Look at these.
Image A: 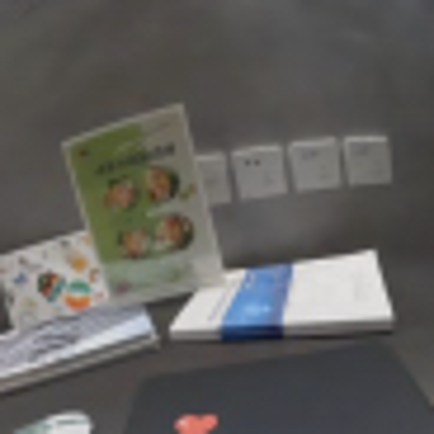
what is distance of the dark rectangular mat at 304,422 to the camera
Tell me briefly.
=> In this image, the depth of the dark rectangular mat at 304,422 is roughly 332 mm.
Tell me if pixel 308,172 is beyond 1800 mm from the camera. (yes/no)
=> no
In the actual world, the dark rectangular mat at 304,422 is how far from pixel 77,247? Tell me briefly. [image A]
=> Straight-line distance, the dark rectangular mat at 304,422 to pixel 77,247: 558 mm.
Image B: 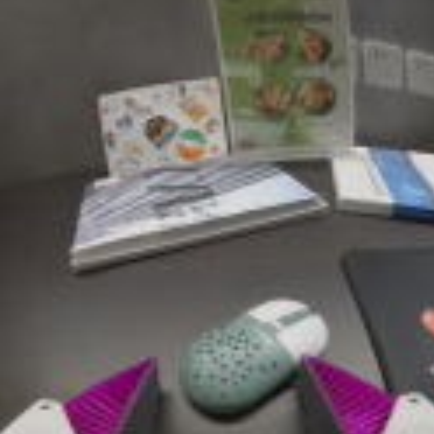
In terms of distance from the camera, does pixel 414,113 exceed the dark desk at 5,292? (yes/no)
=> yes
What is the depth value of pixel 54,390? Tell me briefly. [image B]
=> Pixel 54,390 has a depth from the camera of 176 mm.
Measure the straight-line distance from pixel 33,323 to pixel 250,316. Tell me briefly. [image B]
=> Measured point to point, pixel 33,323 and pixel 250,316 are 202 mm apart.
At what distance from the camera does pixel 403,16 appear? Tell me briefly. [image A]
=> In camera coordinates, pixel 403,16 has a depth of 702 mm.
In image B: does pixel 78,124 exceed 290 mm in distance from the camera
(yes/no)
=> yes
